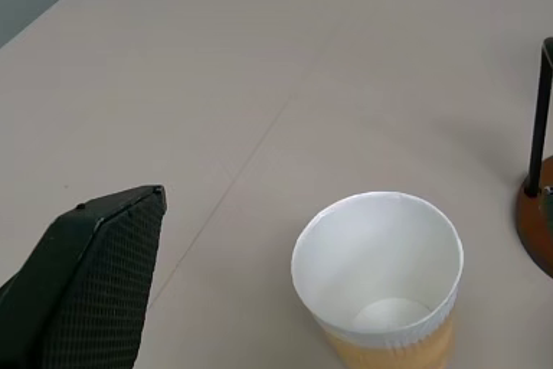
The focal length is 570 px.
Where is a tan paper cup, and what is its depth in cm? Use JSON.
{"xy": [379, 258], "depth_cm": 27.3}
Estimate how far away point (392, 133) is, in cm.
39.3
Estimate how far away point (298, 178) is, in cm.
38.9
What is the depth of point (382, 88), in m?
0.43
